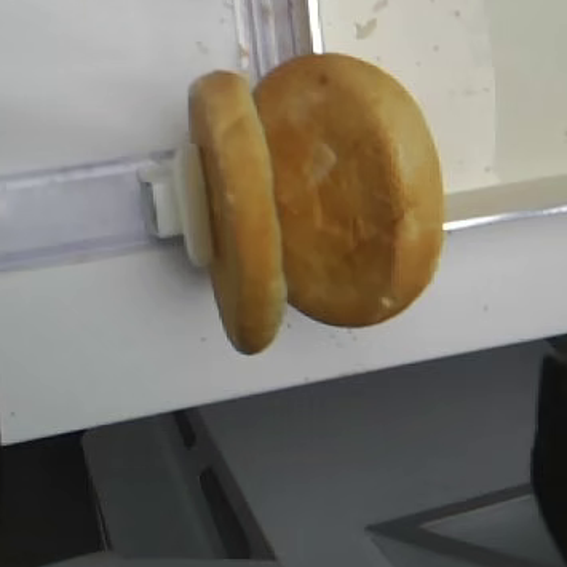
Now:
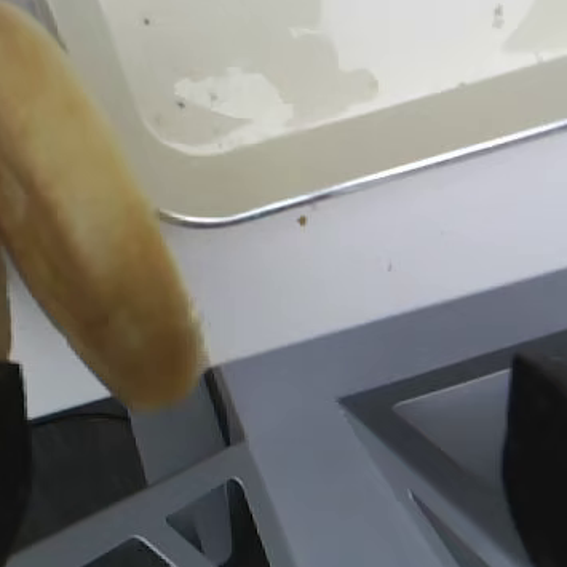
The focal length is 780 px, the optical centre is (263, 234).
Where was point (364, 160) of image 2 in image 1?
[489, 208]
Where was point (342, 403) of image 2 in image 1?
[371, 529]
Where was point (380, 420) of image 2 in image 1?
[410, 536]
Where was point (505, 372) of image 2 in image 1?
[515, 503]
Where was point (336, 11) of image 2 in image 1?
[468, 118]
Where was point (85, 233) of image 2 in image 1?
[403, 158]
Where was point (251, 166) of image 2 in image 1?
hidden
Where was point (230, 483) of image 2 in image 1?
out of view
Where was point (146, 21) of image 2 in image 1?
hidden
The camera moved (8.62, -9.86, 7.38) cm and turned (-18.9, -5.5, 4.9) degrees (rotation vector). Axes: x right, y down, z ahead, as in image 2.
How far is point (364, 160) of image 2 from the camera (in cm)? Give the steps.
Same point in image 1: (489, 208)
Lens distortion: small
Without the rotation = (489, 208) rotated by (18.9, 5.5, -4.9) degrees = (579, -94)
Disparity in y = -94 - 160 = -254 px
Pixels from centre = -94 - 234 = -328 px
Depth = (focal length · move down - pixels from centre · move ahead) / disparity = (780 · (-9.86) - (-328) · 7.38) / (-254) = (-7690.8 - (-2420.64)) / (-254) = -5270.16 / (-254) = 20.7 cm
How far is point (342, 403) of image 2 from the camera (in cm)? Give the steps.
Same point in image 1: (371, 529)
Lens distortion: small
Without the rotation = (371, 529) rotated by (18.9, 5.5, -4.9) degrees = (453, 249)
Disparity in y = 249 - 403 = -154 px
Pixels from centre = 249 - 234 = 15 px
Depth = (focal length · move down - pixels from centre · move ahead) / disparity = (780 · (-9.86) - 15 · 7.38) / (-154) = (-7690.8 - 110.7) / (-154) = -7801.5 / (-154) = 50.7 cm
